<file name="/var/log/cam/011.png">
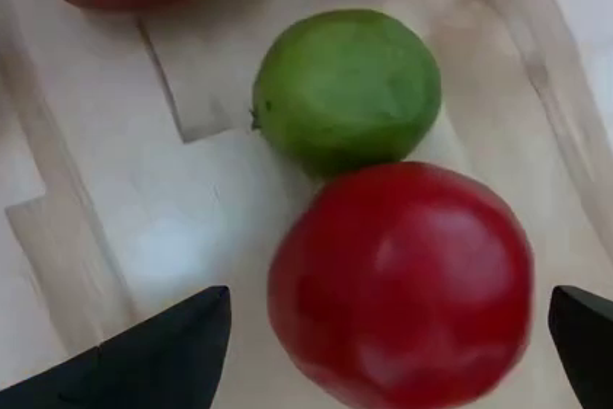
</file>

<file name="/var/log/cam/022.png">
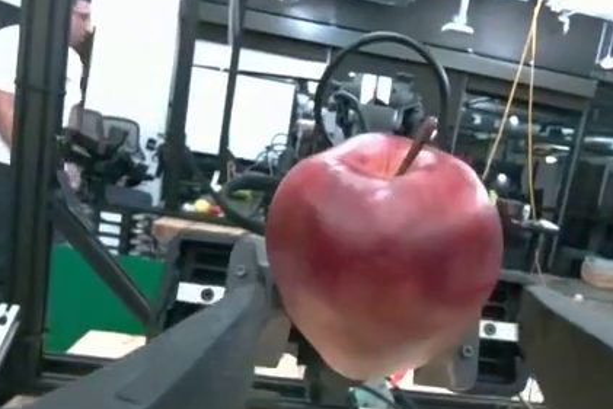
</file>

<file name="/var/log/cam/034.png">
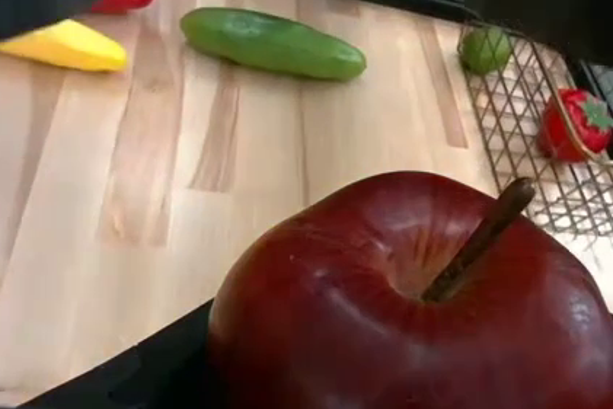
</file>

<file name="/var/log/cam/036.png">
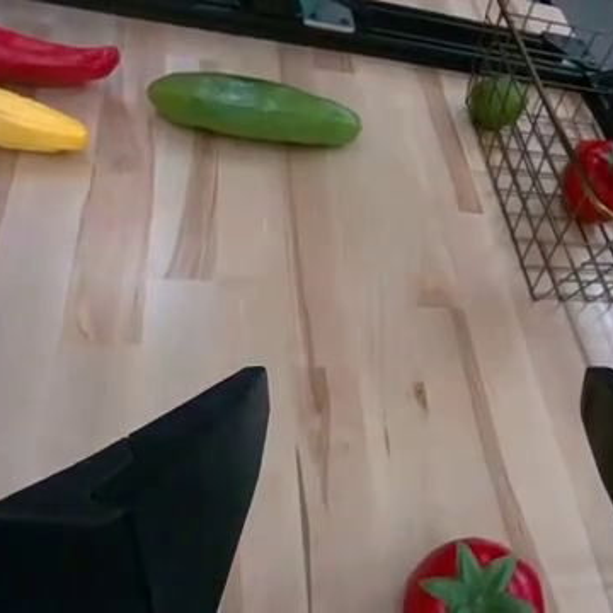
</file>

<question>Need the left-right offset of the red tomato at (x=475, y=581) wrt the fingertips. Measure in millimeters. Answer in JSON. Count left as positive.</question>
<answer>{"left_mm": -29}</answer>
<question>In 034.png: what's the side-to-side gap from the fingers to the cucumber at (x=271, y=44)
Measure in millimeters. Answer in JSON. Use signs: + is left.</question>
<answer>{"left_mm": 86}</answer>
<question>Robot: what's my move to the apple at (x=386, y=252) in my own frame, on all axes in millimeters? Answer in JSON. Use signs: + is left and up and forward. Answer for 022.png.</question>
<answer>{"left_mm": 4, "up_mm": 13, "forward_mm": 4}</answer>
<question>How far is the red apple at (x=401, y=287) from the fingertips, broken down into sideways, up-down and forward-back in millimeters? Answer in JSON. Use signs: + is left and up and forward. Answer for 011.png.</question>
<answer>{"left_mm": 2, "up_mm": 10, "forward_mm": -7}</answer>
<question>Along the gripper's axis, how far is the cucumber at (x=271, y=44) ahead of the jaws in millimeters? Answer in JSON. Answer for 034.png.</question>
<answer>{"estimate_mm": 340}</answer>
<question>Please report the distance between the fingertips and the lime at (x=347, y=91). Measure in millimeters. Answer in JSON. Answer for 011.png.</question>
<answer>{"estimate_mm": 56}</answer>
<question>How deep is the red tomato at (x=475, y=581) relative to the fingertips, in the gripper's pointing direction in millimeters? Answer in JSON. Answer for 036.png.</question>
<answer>{"estimate_mm": 94}</answer>
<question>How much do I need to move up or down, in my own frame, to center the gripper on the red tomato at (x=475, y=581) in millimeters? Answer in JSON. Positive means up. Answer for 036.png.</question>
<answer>{"up_mm": -150}</answer>
